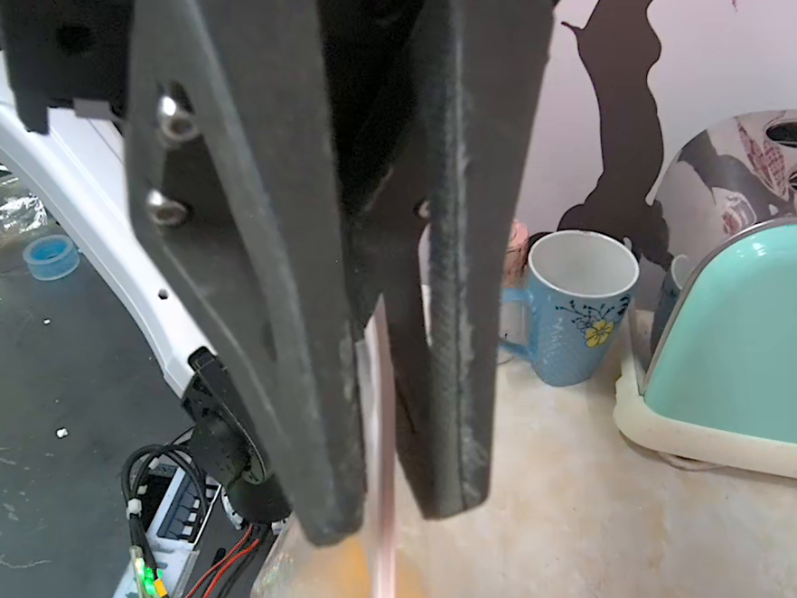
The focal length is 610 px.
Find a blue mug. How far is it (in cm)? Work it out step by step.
Position in the image: (583, 270)
Edges: (527, 281), (615, 330)
Apparent size = √((615 − 527)² + (330 − 281)²) = 101 px
True size ≈ 7.5 cm
Depth = focal length × true size ÷ apparent size = 610 × 7.5 ÷ 101 = 45.3 cm
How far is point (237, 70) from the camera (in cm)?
7.8
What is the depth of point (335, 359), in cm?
8.4
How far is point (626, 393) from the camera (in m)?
0.474
